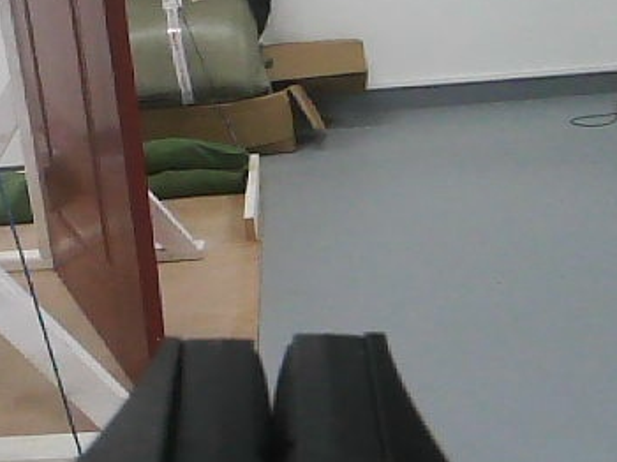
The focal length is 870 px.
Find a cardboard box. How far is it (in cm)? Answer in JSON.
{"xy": [318, 64], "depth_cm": 370.2}
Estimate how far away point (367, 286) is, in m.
2.306
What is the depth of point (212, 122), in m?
3.449
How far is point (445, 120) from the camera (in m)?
3.811
